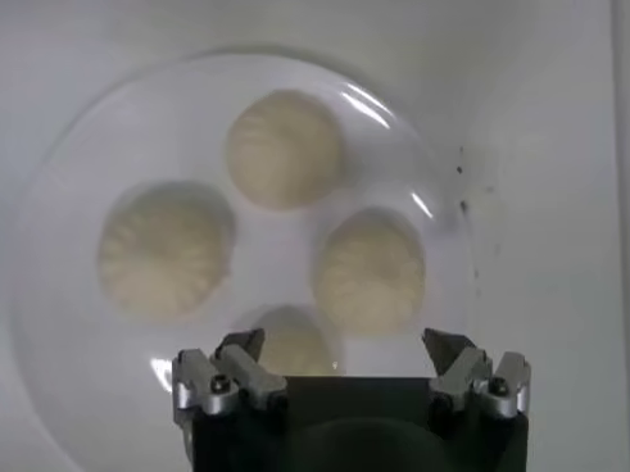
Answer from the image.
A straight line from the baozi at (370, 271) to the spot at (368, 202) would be 5.0 cm long.
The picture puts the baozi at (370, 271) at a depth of 30.0 cm.
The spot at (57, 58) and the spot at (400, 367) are 31.9 cm apart.
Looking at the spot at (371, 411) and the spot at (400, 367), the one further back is the spot at (400, 367).
